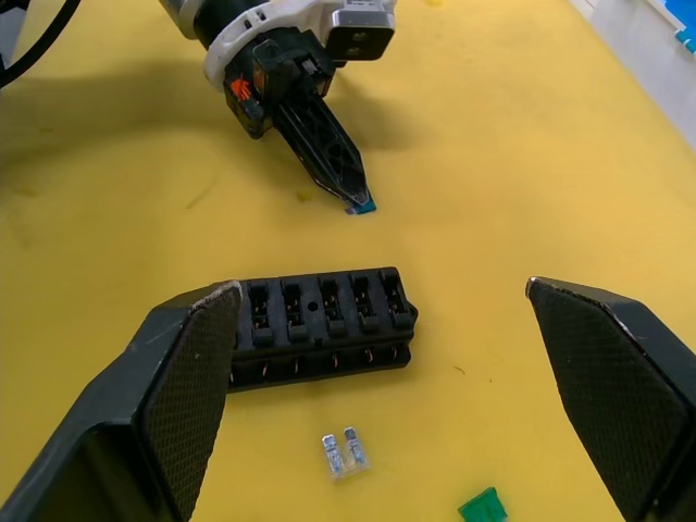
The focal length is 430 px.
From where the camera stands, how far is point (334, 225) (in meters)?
0.254

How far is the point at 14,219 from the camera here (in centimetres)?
21.7

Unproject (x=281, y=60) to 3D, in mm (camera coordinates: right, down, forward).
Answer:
(-36, -102, 223)

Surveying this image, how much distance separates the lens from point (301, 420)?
19.0 cm

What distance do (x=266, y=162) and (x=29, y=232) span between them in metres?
0.133

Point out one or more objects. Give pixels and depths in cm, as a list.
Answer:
- teal fuse [363,204]: 26.4 cm

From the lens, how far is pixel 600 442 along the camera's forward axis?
0.253ft

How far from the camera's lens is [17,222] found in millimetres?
216

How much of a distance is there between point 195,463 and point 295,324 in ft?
0.377

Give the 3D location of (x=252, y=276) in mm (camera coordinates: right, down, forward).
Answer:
(-51, 11, 226)

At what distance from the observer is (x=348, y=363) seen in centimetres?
19.8

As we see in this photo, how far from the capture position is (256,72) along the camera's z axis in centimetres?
22.7

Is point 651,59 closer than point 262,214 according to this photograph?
No

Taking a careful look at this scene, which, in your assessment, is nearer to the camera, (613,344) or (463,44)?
(613,344)

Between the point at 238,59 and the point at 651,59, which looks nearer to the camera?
the point at 238,59

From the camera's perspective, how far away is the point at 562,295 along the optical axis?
88 millimetres

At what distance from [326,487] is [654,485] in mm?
139

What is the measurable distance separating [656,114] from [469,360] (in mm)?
350
